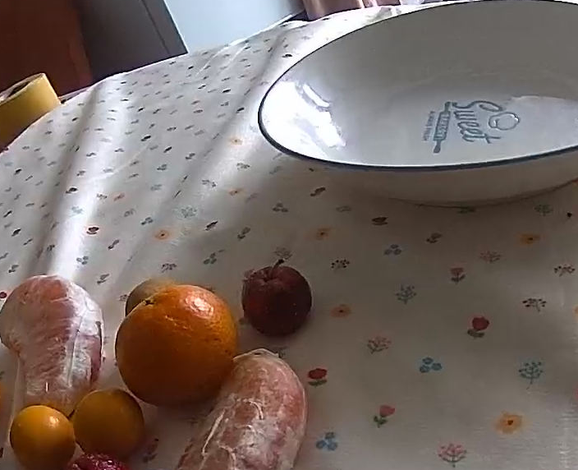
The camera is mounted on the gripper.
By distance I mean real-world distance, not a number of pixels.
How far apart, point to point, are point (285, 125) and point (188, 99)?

21.5 centimetres.

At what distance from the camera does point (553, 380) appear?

16.8 centimetres.

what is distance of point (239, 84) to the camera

47.4 centimetres.

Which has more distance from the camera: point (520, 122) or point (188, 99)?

Point (188, 99).

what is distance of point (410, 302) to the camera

21.4 centimetres.

